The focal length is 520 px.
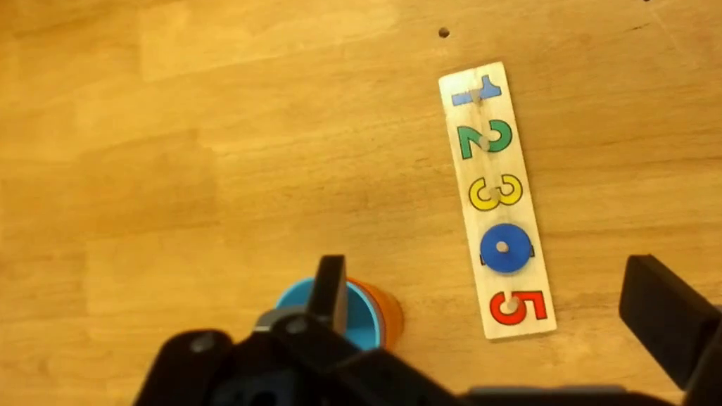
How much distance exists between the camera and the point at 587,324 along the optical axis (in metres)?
0.376

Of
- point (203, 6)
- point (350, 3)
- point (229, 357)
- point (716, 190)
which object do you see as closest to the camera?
point (229, 357)

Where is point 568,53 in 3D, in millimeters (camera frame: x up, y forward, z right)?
(120, 407, 167)

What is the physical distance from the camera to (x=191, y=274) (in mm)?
498

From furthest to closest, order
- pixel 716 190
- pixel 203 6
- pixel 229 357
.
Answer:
pixel 203 6 → pixel 716 190 → pixel 229 357

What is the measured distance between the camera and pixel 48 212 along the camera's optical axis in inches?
22.27

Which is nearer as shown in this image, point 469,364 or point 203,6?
point 469,364

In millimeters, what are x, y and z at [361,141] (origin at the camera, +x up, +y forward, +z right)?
(54, 456, 1)

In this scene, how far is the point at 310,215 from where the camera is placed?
18.26 inches

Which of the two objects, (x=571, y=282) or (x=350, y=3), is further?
(x=350, y=3)

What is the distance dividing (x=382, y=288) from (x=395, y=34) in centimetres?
22.3

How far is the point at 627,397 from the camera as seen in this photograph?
0.091 meters

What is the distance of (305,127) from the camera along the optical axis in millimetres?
476

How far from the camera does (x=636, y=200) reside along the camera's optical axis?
1.233 feet

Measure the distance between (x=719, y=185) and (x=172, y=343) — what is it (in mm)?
392

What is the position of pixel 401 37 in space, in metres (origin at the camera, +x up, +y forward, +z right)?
(0.145, 0.456, 0.036)

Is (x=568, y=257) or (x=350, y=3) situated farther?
(x=350, y=3)

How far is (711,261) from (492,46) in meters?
0.235

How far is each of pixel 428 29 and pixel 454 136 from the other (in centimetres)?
10.2

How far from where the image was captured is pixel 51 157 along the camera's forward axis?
22.55 inches

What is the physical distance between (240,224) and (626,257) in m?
0.331

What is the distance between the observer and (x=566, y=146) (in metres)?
0.398

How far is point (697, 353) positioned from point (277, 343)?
0.099m
